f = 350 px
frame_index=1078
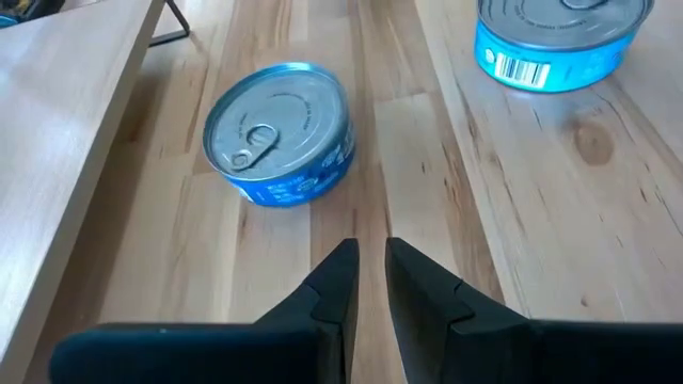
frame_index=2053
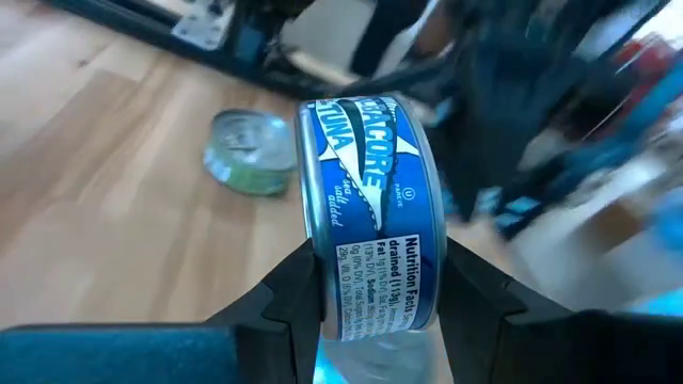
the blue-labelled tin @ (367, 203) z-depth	8.7cm
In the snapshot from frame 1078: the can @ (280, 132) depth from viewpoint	18.5cm
